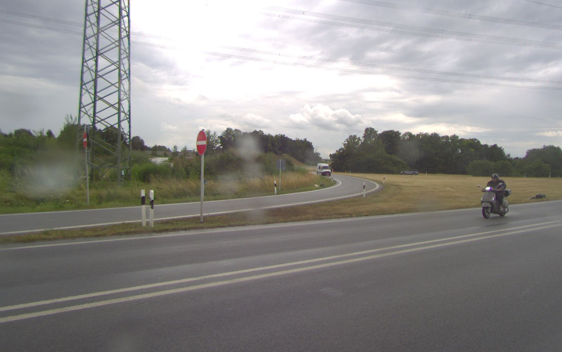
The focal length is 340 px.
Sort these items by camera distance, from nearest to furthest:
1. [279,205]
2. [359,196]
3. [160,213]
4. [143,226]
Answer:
[143,226], [160,213], [279,205], [359,196]

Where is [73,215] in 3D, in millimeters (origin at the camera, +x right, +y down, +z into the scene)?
(-7055, 1288, 11084)

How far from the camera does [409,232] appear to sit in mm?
9223

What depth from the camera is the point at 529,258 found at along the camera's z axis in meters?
6.42

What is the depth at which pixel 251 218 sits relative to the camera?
11295 mm

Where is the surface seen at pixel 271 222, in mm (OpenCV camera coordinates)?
(-298, 1395, 10515)

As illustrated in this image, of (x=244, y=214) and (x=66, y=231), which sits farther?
(x=244, y=214)

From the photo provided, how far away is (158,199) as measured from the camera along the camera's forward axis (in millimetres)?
18014

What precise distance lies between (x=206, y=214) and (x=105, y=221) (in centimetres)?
340

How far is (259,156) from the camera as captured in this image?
42.8m

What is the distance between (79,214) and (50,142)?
56.9 meters

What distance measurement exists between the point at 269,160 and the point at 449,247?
130 feet

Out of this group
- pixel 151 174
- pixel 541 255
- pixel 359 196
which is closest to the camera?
pixel 541 255

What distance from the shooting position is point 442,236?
8554 millimetres

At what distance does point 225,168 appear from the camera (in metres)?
33.2

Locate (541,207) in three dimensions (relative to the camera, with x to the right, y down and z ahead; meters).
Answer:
(12.09, 1.41, 16.23)

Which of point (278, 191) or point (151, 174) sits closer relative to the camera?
point (278, 191)

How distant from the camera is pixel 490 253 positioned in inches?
271

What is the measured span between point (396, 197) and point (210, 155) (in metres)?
19.2

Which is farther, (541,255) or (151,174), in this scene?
(151,174)

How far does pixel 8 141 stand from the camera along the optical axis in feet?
146

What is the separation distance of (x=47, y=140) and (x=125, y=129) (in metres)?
43.9

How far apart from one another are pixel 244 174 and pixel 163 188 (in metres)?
13.5
